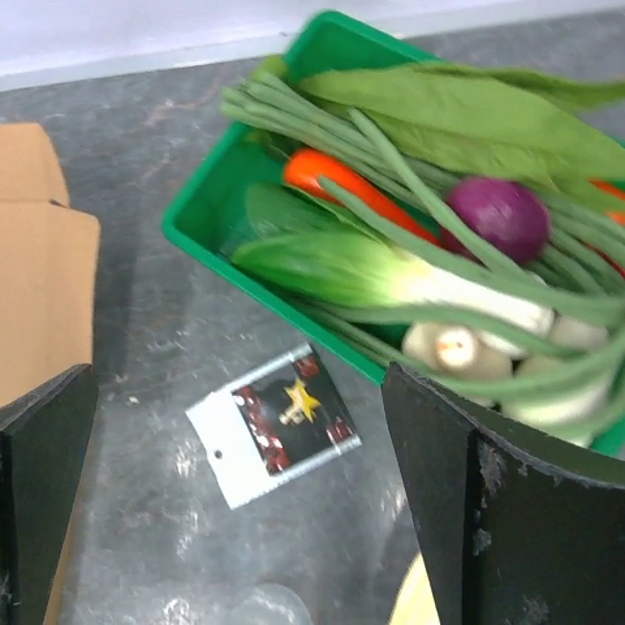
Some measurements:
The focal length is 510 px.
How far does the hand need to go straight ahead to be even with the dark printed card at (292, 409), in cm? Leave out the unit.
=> 13
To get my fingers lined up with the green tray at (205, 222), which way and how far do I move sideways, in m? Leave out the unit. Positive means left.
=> 0.03
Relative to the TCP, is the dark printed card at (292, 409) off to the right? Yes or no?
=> yes
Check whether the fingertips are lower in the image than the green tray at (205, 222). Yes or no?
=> yes
